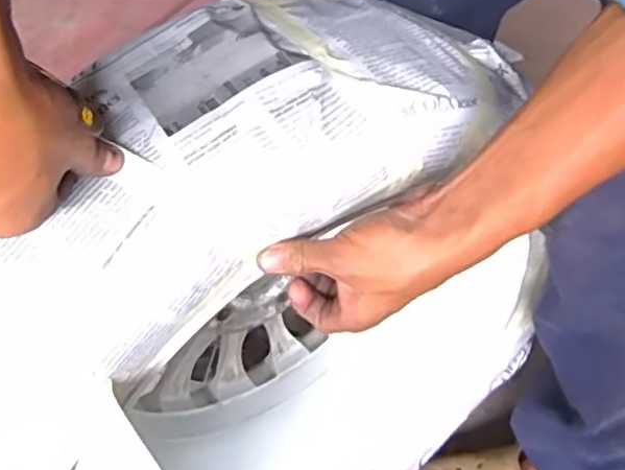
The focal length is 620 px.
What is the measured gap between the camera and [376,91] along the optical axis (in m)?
0.364

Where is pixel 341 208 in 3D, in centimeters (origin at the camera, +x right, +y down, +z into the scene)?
(1.6, -1.9, 36.5)

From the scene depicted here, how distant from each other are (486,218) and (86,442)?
0.228 meters

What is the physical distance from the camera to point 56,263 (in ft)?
1.065

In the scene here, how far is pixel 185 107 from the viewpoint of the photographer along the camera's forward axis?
35.5 cm

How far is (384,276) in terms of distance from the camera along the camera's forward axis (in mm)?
324

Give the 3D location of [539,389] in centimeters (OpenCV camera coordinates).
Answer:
(24.5, 15.7, 72.3)

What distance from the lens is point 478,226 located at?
30.8cm

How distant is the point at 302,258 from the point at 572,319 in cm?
27.1

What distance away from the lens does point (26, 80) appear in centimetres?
24.2

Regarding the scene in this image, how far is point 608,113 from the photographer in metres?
0.268

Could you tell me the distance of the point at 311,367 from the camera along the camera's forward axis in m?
0.780

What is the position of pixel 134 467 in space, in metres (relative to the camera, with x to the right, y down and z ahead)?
(-0.089, 0.110, 0.332)

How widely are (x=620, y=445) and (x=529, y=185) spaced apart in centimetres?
45.3

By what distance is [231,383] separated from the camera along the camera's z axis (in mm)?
773

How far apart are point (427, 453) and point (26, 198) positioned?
0.620 meters

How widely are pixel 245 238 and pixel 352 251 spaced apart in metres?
0.058
